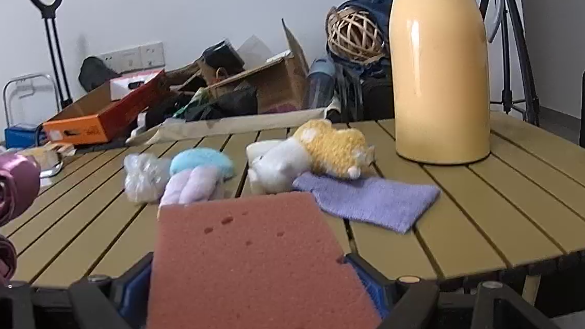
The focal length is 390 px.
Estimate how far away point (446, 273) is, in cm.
25.4
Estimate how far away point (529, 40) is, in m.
1.912
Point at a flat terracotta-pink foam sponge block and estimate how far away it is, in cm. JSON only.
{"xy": [254, 277], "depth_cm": 11.2}
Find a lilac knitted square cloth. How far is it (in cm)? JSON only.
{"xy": [372, 202], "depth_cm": 37.3}
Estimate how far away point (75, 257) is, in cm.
35.9
